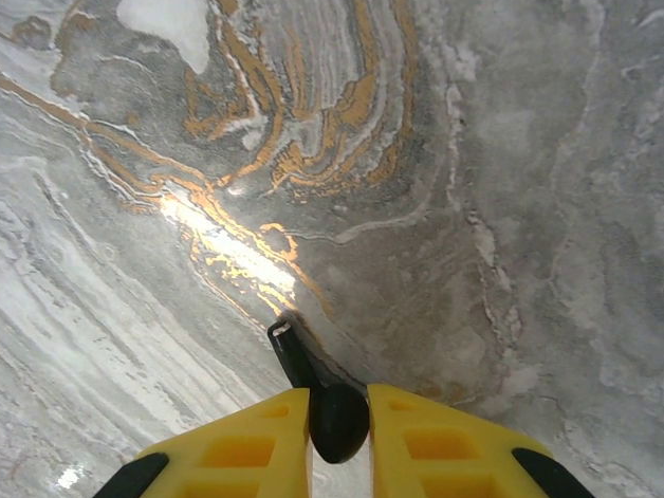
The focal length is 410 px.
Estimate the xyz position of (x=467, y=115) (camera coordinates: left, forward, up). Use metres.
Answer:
(-0.025, 0.074, 0.024)

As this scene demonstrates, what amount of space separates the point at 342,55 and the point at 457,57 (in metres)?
0.021

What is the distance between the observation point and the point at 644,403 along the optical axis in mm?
83

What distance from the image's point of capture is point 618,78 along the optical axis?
0.221 ft

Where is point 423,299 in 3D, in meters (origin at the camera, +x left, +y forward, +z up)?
(-0.019, 0.088, -0.011)

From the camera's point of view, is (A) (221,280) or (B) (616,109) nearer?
(B) (616,109)

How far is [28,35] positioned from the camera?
0.089m

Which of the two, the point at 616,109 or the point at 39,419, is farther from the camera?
the point at 39,419

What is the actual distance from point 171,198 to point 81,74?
32 mm

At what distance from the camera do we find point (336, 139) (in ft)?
0.266

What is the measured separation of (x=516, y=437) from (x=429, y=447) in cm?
1.5

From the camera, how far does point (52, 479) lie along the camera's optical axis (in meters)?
0.139

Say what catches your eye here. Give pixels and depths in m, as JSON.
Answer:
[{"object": "marble-patterned table", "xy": [502, 206], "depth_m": 0.078}]

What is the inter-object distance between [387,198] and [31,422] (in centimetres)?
13.6

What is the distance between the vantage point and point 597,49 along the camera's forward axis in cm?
6.7

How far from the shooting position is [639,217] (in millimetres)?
73

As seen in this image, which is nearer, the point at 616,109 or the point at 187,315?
the point at 616,109

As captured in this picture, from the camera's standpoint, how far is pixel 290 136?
83mm
